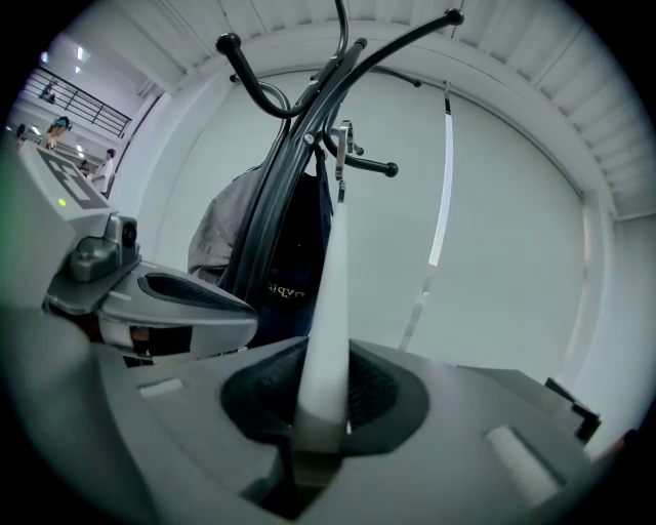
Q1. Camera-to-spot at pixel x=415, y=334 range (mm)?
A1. 548 mm.

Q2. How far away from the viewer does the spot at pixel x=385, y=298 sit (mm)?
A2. 572 mm.

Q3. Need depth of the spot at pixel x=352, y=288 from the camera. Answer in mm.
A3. 591 mm.

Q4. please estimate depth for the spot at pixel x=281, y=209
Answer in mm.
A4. 151 mm.

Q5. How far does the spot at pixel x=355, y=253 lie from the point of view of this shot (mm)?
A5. 597 mm.

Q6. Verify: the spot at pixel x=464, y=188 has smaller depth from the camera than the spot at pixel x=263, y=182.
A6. Nope.

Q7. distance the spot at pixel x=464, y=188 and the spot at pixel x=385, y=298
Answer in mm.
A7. 634 mm.

